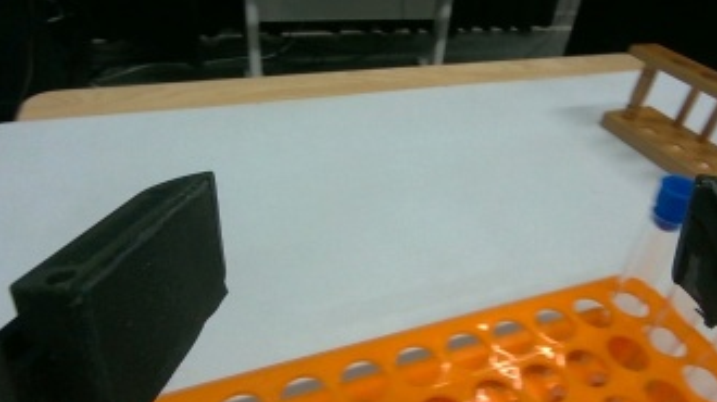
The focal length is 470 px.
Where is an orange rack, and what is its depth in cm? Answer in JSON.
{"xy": [555, 363], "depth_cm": 19.4}
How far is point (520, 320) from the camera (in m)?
0.210
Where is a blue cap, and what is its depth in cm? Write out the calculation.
Pixel: (674, 194)
Endpoints: (664, 230), (679, 177)
Size in the image = sqrt((679 - 664)^2 + (230 - 177)^2) = 55 px
Actual size ≈ 2.2 cm
Depth = focal length * actual size / size in the image = 470 * 2.2 / 55 = 18.8 cm
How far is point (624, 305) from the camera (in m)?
0.222
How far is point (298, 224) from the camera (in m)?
0.317
